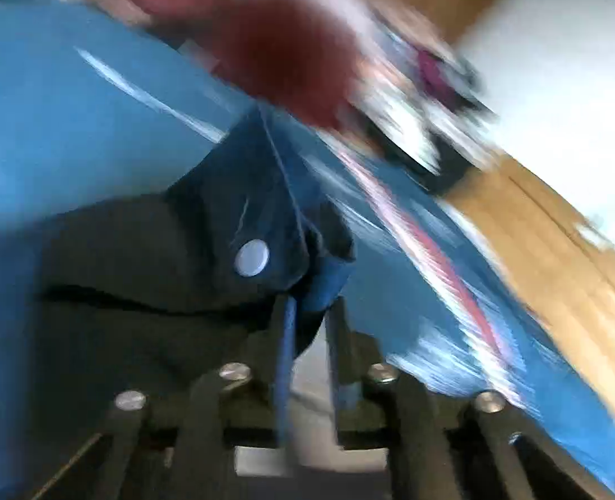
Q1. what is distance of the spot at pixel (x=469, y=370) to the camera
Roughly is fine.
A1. 50 cm

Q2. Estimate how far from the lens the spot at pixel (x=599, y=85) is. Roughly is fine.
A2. 114 cm

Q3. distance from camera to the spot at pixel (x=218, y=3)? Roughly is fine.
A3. 105 cm

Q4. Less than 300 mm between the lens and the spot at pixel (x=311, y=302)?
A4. yes

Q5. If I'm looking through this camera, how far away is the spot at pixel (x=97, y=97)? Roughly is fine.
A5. 36 cm

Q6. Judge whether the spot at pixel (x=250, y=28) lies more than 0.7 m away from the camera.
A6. yes

